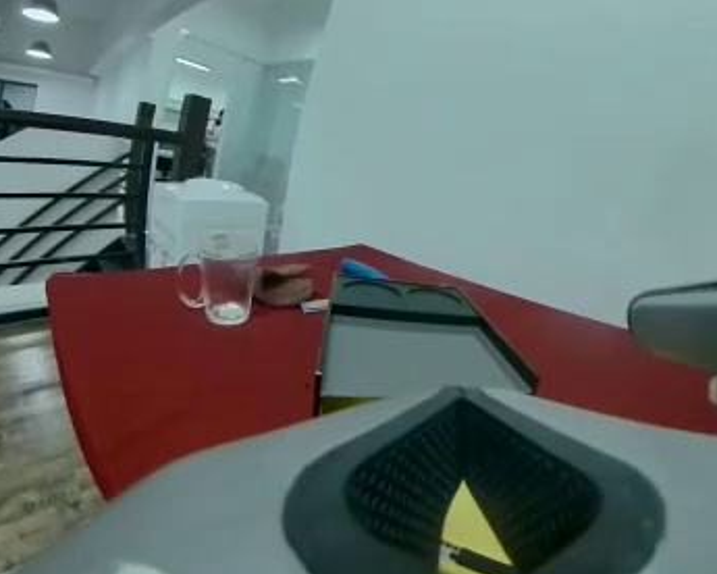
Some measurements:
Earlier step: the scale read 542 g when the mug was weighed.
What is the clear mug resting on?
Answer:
The red table
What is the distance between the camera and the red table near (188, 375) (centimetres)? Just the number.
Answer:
28.2
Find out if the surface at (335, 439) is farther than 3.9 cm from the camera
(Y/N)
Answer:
Y
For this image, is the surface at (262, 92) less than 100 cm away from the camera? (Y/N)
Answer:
N
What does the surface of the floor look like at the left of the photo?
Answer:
It has a wood-like grain in brownish-grey tones.
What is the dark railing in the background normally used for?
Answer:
It keeps people from falling off an edge or down the stairs.
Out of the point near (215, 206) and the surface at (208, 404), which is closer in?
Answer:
surface at (208, 404)
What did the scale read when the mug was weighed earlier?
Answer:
542 g
